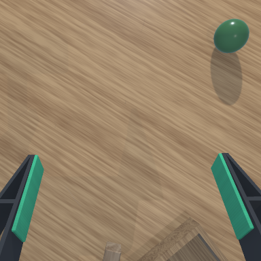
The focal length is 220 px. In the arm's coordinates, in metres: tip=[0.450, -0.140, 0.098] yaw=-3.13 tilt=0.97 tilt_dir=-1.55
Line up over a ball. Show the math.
Ball: pixel (231, 35)
Where the gripper would land, going straight down: (122, 164)
Gap right in the image ≈ 0.130 m
Gap up in the image ≈ 0.149 m
Image right, in the arm's axes = (cos(yaw), sin(yaw)) = (cos(-3.13), sin(-3.13)) = (-1.000, -0.012)
Image up, in the arm's axes = (-sin(yaw), cos(yaw)) = (0.012, -1.000)
Move = gap right × image right + gap up × image up = 0.130 × (-1.000, -0.012) + 0.149 × (0.012, -1.000) = (-0.128, -0.151) m
New position = tip + move = (0.450, -0.140) + (-0.128, -0.151) = (0.322, -0.291) m
Distance to move = √((-0.128)² + (-0.151)²) = 0.198 m
Lined up to begin with (within 0.02 m)? 0.198 ≥ 0.02, so no
